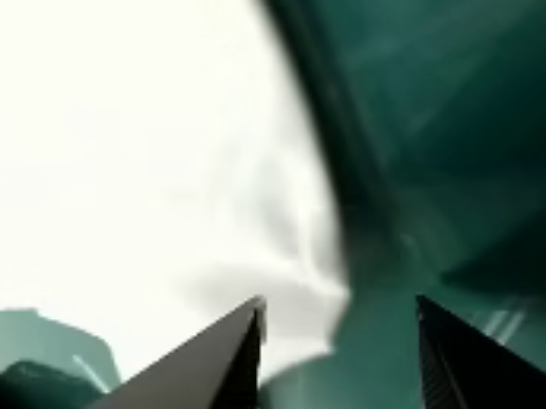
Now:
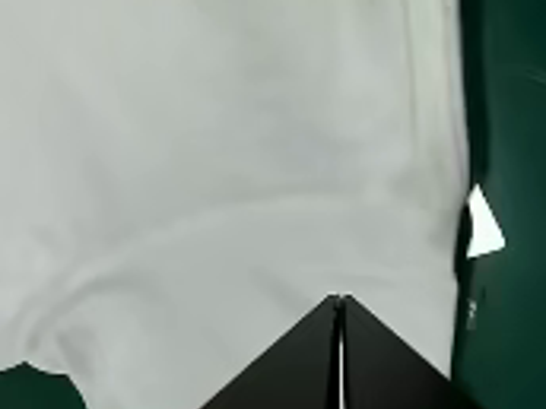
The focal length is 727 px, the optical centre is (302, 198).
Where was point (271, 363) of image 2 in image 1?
on the gripper
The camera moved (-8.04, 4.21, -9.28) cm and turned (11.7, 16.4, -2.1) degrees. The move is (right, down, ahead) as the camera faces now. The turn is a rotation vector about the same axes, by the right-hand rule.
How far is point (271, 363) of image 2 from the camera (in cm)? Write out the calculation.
Match in image 1: it moves with the camera, so can't triangulate
Depth by eye ≈ 12.8 cm
